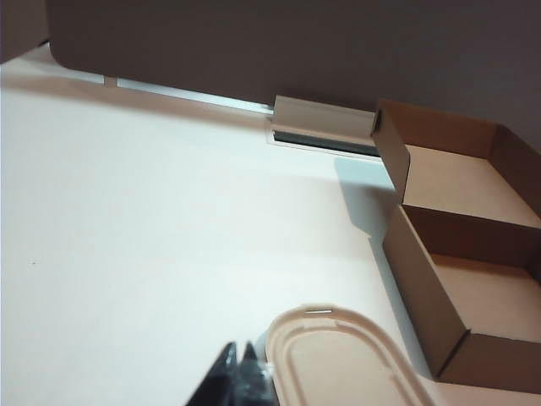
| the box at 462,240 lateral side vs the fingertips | right |
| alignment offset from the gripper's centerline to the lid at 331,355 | 53 millimetres right and 186 millimetres down |
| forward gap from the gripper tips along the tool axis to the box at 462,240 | 332 millimetres |
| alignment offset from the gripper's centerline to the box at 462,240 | 235 millimetres right and 191 millimetres down |
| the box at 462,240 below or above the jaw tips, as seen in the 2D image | above |
